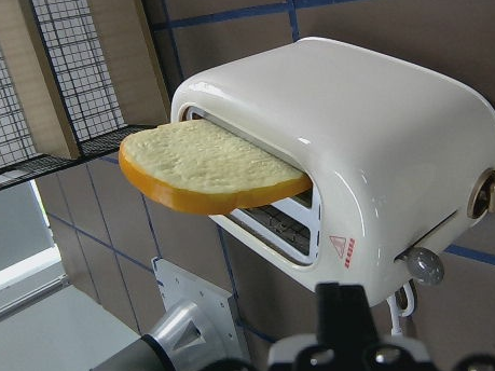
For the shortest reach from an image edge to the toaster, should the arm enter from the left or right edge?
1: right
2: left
1
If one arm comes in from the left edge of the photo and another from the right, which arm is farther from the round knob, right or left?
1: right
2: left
2
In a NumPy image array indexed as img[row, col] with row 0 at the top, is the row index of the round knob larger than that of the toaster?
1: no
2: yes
2
